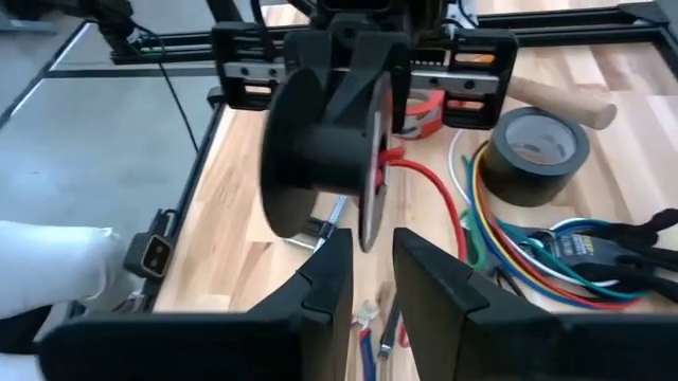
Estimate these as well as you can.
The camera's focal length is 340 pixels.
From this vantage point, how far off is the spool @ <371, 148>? 12.8 cm.
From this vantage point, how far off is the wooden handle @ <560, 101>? 38.7 cm.
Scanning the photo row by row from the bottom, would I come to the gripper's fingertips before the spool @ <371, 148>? Yes.
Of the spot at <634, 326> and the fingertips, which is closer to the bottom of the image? The spot at <634, 326>.
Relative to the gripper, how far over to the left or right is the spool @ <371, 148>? 0.2 cm to the right.
